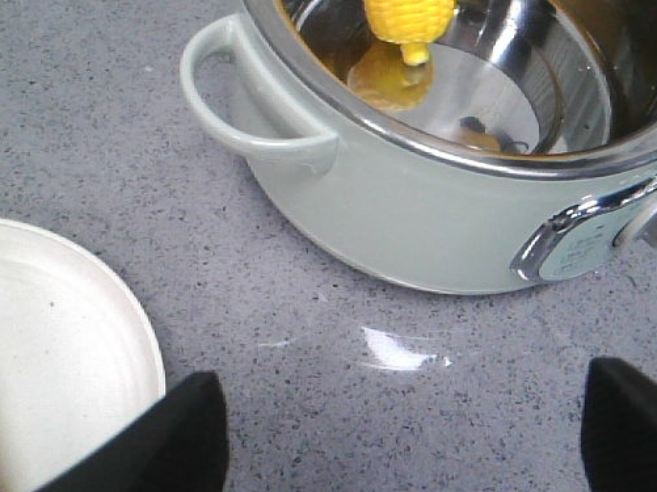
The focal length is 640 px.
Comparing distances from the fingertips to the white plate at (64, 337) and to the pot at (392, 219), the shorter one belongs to the pot.
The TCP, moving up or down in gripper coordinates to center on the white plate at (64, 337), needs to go 79 mm down.
